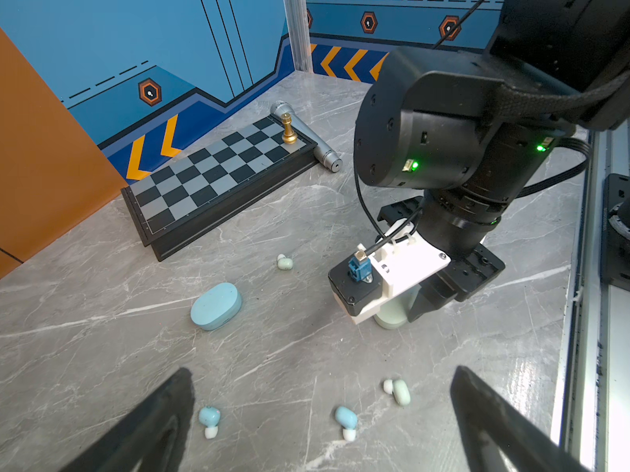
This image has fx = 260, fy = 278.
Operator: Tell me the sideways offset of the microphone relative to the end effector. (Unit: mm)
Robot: 11 right
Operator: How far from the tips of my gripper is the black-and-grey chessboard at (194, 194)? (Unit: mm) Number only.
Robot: 412
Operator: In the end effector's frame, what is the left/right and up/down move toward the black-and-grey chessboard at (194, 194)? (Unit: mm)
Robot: 204 left, 56 down
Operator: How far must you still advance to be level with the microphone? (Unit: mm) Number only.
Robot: 422
